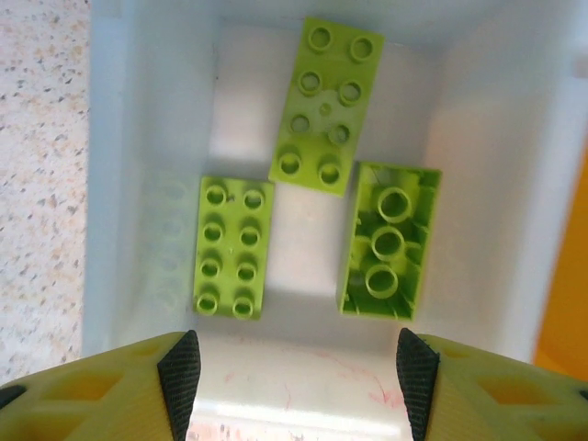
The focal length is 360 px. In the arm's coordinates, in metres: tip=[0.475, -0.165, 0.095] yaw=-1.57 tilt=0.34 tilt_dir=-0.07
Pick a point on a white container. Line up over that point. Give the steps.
White container: pixel (119, 183)
Where the gripper would land: (296, 270)
Offset right in the image ≈ -0.045 m
Offset up in the image ≈ 0.044 m
Image right, in the arm's axes = (cos(yaw), sin(yaw)) = (cos(-1.57), sin(-1.57)) = (0.001, -1.000)
Image up, in the arm's axes = (-sin(yaw), cos(yaw)) = (1.000, 0.001)
Move = offset right · image right + offset up · image up = -0.045 · (0.001, -1.000) + 0.044 · (1.000, 0.001) = (0.044, 0.045) m
Target = tip + move = (0.475, -0.165) + (0.044, 0.045) = (0.519, -0.120) m
Distance to move = √(0.044² + 0.045²) = 0.063 m
Lined up to begin with (within 0.02 m)? 0.063 ≥ 0.02, so no
